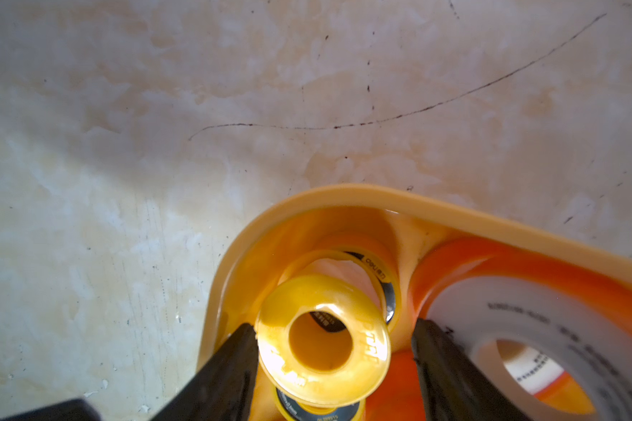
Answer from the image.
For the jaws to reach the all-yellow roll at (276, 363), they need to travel 23 millimeters left, 6 millimeters down and 7 millimeters back.
